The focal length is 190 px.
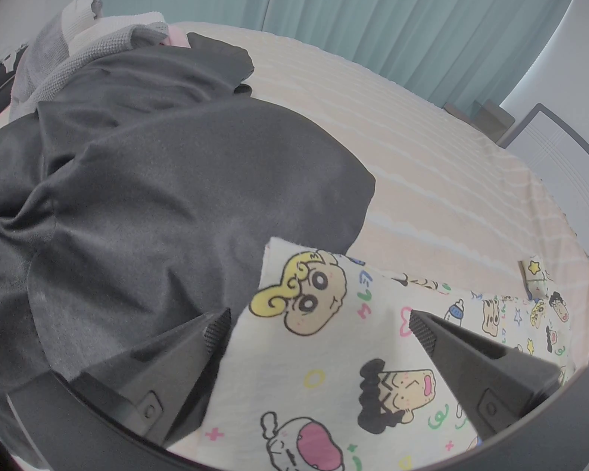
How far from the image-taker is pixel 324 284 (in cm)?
8.3

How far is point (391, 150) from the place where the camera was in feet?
0.796

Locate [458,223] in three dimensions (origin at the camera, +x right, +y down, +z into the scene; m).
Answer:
(0.211, -0.012, 0.197)

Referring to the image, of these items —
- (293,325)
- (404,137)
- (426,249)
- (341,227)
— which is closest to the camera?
(293,325)

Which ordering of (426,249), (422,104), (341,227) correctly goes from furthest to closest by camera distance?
(422,104) → (426,249) → (341,227)

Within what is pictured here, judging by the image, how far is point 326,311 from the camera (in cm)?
8.3

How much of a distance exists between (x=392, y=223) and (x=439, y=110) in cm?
93.6

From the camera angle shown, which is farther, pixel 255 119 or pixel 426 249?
pixel 426 249

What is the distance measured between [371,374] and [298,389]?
4.8 cm

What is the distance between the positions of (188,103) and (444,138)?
583mm

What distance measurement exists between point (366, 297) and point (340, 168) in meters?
0.080

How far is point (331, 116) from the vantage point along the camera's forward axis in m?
0.248

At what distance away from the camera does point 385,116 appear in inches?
12.62

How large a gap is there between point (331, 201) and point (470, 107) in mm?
1723

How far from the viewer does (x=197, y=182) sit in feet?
0.238

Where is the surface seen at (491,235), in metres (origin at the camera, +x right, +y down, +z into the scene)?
(0.303, 0.007, 0.210)

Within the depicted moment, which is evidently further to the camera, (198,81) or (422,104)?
(422,104)

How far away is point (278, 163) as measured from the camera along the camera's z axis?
0.308ft

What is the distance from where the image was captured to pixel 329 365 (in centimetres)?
8.3

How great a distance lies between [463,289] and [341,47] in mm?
1338

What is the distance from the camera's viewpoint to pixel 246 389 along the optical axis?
6.2 centimetres

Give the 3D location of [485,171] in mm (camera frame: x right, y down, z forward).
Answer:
(563, -181, 387)

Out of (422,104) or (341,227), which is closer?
(341,227)
